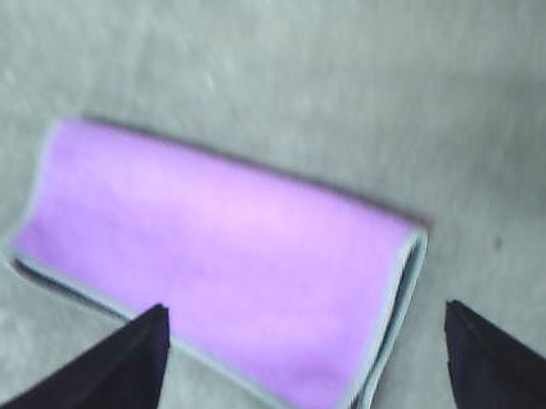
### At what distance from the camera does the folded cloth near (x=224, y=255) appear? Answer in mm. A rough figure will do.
337 mm

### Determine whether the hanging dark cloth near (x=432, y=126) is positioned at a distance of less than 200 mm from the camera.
not in frame

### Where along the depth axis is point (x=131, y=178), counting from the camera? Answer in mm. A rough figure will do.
360 mm

